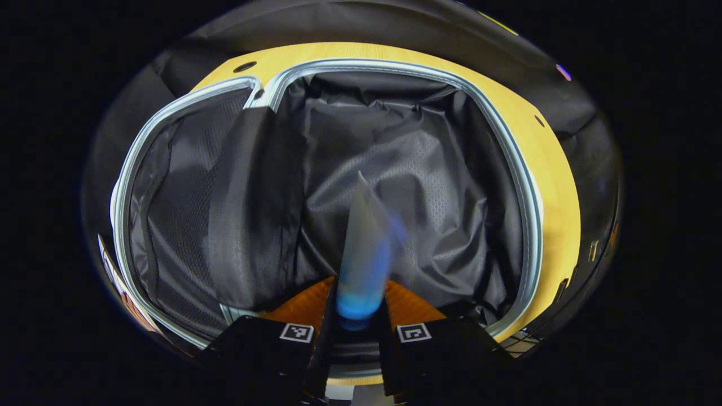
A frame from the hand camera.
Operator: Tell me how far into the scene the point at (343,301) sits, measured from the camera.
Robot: about 10.4 centimeters
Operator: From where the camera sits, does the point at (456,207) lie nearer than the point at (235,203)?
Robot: no
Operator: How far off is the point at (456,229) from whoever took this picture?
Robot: about 16.7 centimeters
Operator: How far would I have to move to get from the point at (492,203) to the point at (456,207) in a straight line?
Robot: about 4.4 centimeters
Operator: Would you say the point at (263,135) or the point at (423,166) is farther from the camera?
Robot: the point at (423,166)
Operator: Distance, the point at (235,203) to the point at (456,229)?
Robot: about 19.5 centimeters
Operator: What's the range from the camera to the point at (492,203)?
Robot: about 15.6 centimeters
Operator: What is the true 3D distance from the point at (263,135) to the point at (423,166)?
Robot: about 15.2 centimeters
